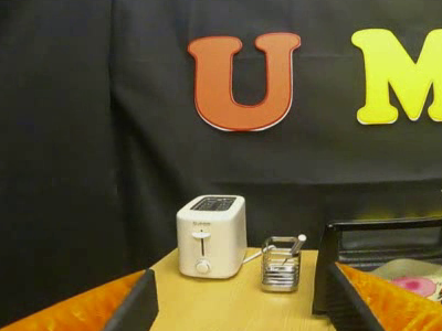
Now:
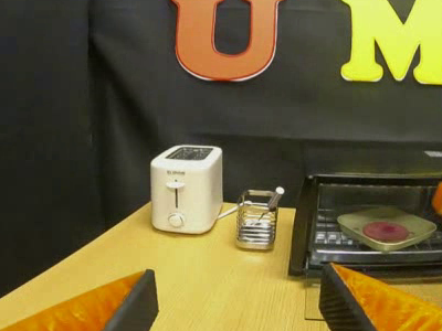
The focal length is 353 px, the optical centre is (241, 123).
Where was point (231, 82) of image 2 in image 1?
[251, 132]
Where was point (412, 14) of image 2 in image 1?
[423, 53]
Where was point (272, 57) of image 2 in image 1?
[289, 106]
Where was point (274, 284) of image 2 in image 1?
[298, 323]
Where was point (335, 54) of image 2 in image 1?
[351, 99]
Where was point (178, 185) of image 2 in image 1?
[204, 235]
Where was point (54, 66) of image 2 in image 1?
[78, 118]
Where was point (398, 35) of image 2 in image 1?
[411, 75]
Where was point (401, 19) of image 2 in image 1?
[413, 58]
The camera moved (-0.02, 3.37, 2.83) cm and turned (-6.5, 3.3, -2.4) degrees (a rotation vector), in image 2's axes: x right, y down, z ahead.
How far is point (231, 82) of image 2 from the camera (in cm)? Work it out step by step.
Same point in image 1: (251, 132)
Lens distortion: too large to triangulate
Depth ≈ 87.4 cm
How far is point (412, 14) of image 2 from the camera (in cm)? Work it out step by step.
Same point in image 1: (423, 53)
Lens distortion: too large to triangulate
Depth ≈ 79.9 cm
